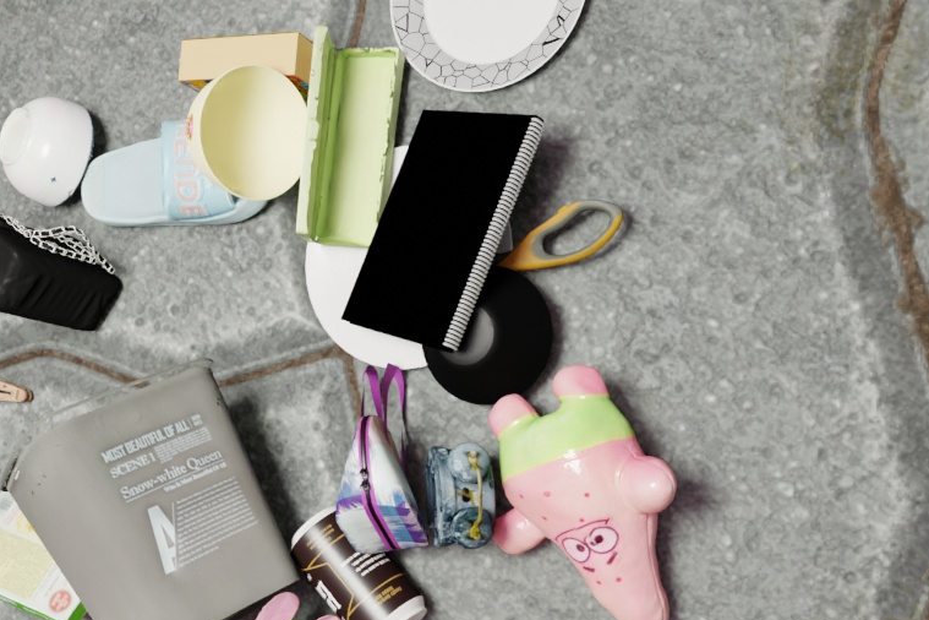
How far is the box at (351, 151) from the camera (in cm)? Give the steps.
Edges: (358, 47), (338, 245)
Physical span ≈ 18.4 cm
Apparent span = √((358 - 338)² + (245 - 47)²) = 199 px
Focal length ≈ 1120 px
Depth = focal length × physical span / apparent span = 1120 × 18.4 / 199 = 103.6 cm
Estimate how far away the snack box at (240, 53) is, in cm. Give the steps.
Edges: (179, 60), (311, 62)
Physical span ≈ 12.7 cm
Apparent span = √((311 - 179)² + (62 - 60)²) = 132 px
Depth = focal length × physical span / apparent span = 1120 × 12.7 / 132 = 107.8 cm
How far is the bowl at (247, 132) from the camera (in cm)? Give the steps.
Edges: (250, 65), (250, 200)
Physical span ≈ 12.4 cm
Apparent span = 200 - 65 = 135 px
Depth = focal length × physical span / apparent span = 1120 × 12.4 / 135 = 102.9 cm
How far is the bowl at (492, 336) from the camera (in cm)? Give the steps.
Edges: (541, 291), (452, 395)
Physical span ≈ 11.8 cm
Apparent span = √((541 - 452)² + (395 - 291)²) = 137 px
Depth = focal length × physical span / apparent span = 1120 × 11.8 / 137 = 96.5 cm
